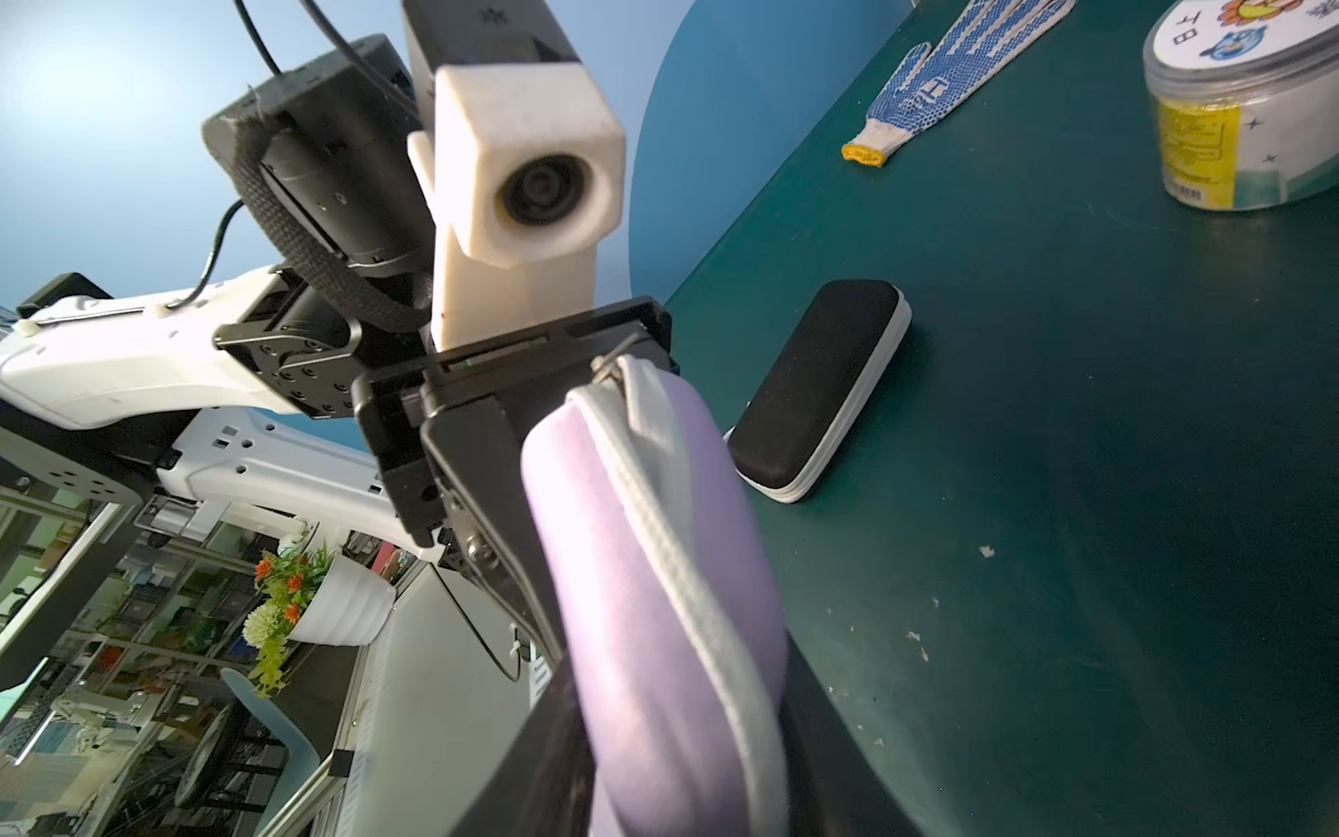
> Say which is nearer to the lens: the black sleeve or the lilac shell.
The closer one is the lilac shell.
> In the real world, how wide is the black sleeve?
Somewhere near 78 millimeters.
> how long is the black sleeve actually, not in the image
Somewhere around 177 millimeters.
